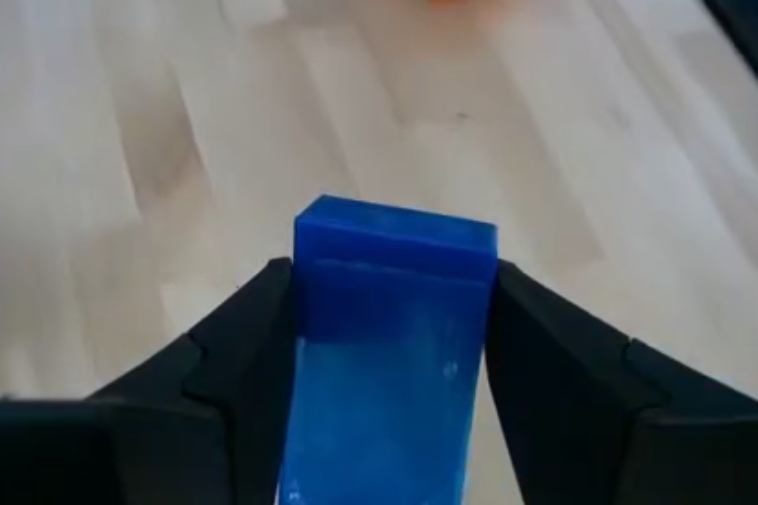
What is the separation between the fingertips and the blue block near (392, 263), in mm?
around 13mm

